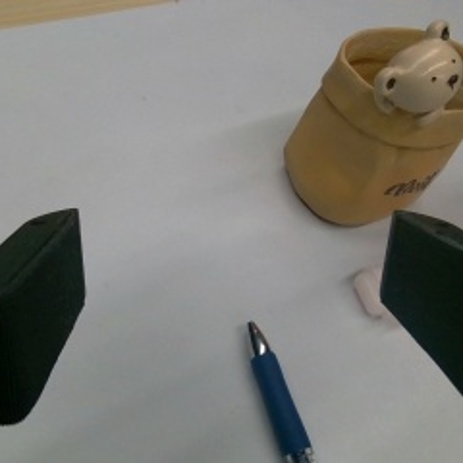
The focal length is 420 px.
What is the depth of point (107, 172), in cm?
23.8
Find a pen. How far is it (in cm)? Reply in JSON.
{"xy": [284, 417], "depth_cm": 16.3}
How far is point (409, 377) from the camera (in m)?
0.188
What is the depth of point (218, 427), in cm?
16.7
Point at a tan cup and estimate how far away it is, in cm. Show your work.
Location: (367, 159)
Opposite edges: (323, 79), (442, 169)
Size in the image = √((442 - 323)² + (169 - 79)²) = 149 px
True size ≈ 7.4 cm
Depth = focal length × true size / size in the image = 420 × 7.4 / 149 = 20.9 cm
